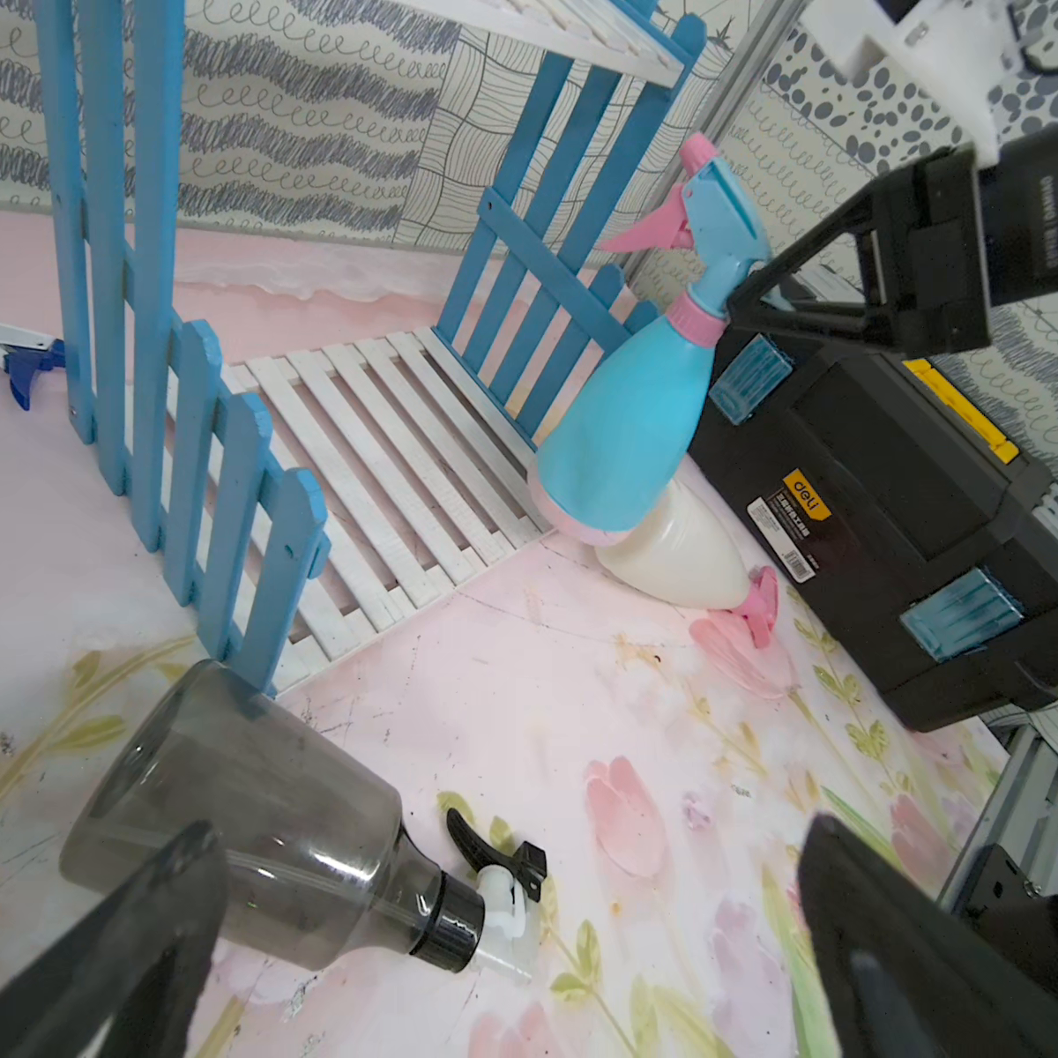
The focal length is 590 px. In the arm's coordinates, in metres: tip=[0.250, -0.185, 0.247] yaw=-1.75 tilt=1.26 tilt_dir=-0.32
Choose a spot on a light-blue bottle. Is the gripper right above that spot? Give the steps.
Light-blue bottle: at (614, 450)
Spot straight below the gripper: (297, 1021)
Error right in the image ≈ 0.103 m
Error up in the image ≈ 0.237 m
Image right, in the arm's axes = (cos(yaw), sin(yaw)) = (cos(-1.75), sin(-1.75)) = (-0.178, -0.984)
Image up, in the arm's axes = (-sin(yaw), cos(yaw)) = (0.984, -0.178)
Move = error right · image right + error up · image up = 0.103 · (-0.178, -0.984) + 0.237 · (0.984, -0.178) = (0.215, -0.144) m
Target = tip + move = (0.250, -0.185) + (0.215, -0.144) = (0.465, -0.329) m
Length of the move = √(0.215² + (-0.144)²) = 0.259 m
Lined up (within 0.02 m)? 0.259 ≥ 0.02, so no
